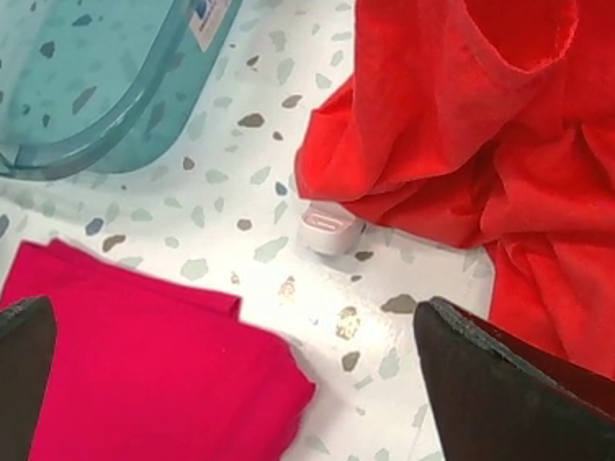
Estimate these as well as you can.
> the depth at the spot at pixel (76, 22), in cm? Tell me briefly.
The distance between the lens and the spot at pixel (76, 22) is 52.3 cm.
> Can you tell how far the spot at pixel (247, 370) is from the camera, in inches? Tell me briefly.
The spot at pixel (247, 370) has a depth from the camera of 14.0 in.
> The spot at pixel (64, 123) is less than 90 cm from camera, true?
yes
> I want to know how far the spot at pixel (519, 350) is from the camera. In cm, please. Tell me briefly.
The spot at pixel (519, 350) appears at a camera distance of 11.1 cm.
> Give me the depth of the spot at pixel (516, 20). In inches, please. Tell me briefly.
The camera sees the spot at pixel (516, 20) at a depth of 8.5 in.
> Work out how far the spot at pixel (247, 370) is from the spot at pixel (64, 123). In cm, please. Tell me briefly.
The distance from the spot at pixel (247, 370) to the spot at pixel (64, 123) is 26.1 cm.
